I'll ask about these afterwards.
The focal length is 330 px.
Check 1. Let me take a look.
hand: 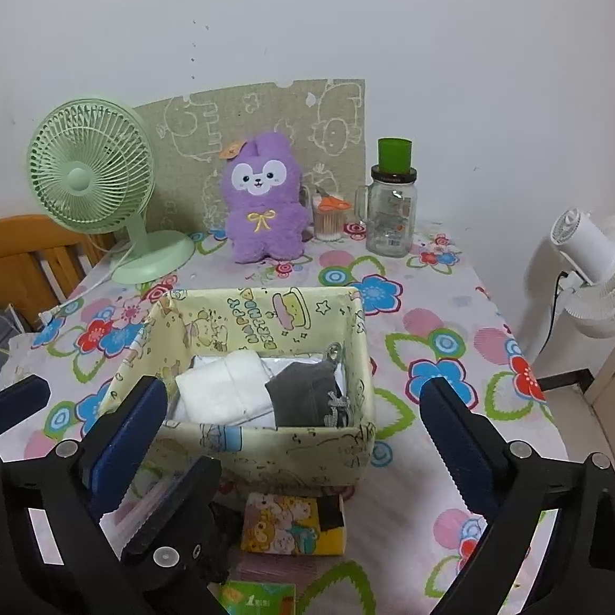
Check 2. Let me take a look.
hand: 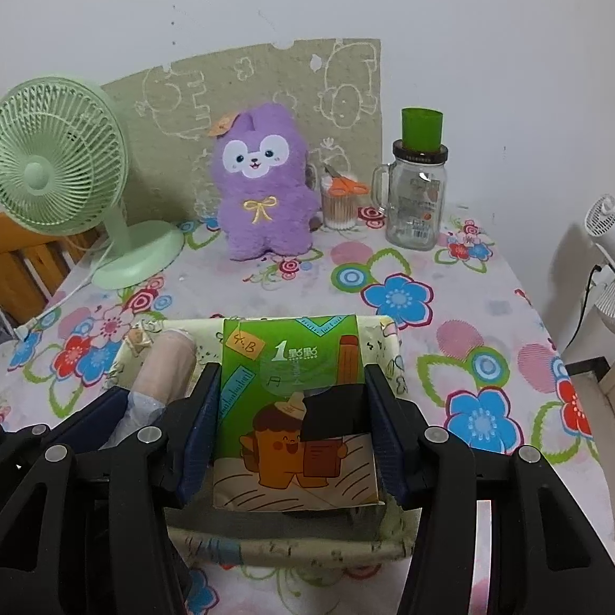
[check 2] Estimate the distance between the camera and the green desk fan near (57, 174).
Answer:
~277 mm.
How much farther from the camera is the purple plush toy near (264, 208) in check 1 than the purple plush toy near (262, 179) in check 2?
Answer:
97 mm.
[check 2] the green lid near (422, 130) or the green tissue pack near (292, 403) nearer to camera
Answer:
The green tissue pack.
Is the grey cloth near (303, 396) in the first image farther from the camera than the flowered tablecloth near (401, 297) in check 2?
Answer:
No.
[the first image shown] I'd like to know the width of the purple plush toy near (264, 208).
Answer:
~124 mm.
